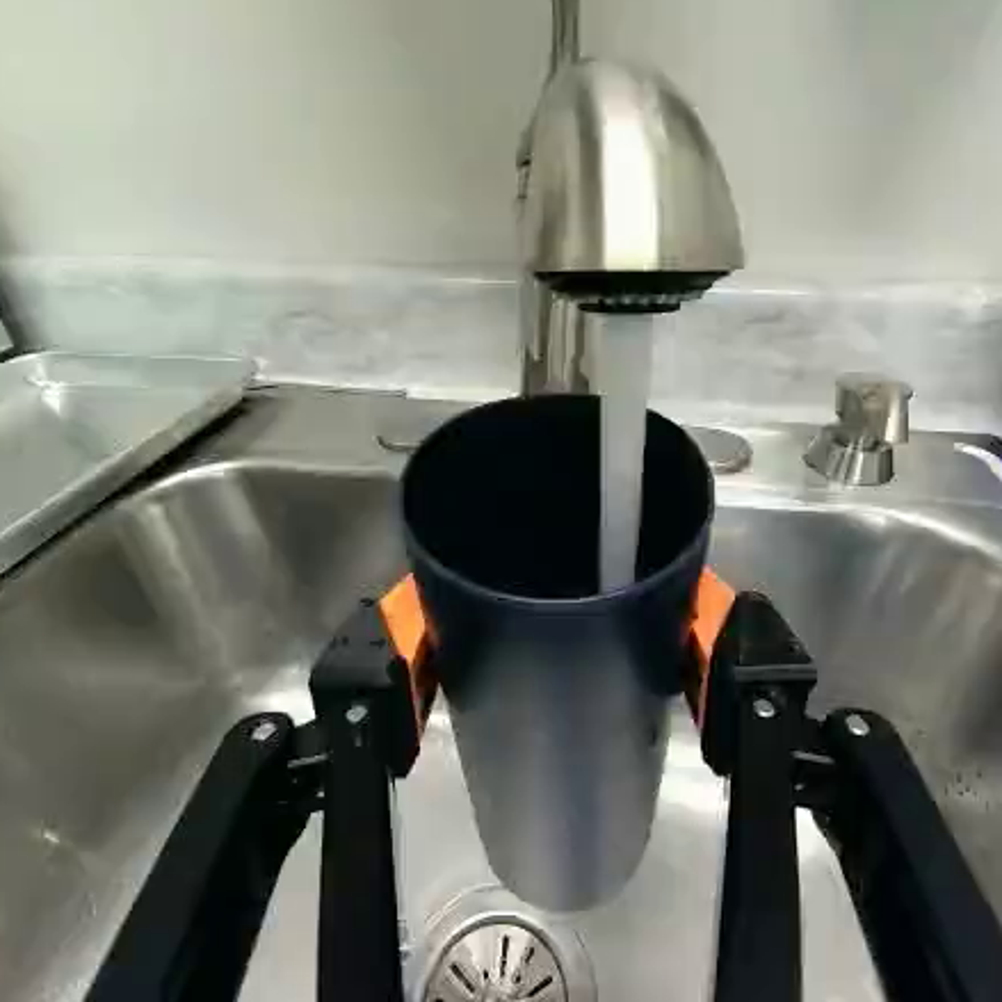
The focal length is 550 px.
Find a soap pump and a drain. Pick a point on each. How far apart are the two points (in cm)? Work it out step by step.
Soap pump: at (863, 427), depth ≈ 33.3 cm
Drain: at (503, 962), depth ≈ 32.3 cm
Difference across the image ≈ 38.8 cm
Depth difference = 33.3 − 32.3 = 1.0 cm
Total distance = √(difference across the image² + depth difference²) = √(38.8² + 1.0²) = 38.8 cm
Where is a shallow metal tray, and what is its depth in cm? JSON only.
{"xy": [21, 466], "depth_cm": 36.3}
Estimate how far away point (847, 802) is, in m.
0.111
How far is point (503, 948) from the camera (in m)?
0.329
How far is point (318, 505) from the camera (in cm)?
37.9
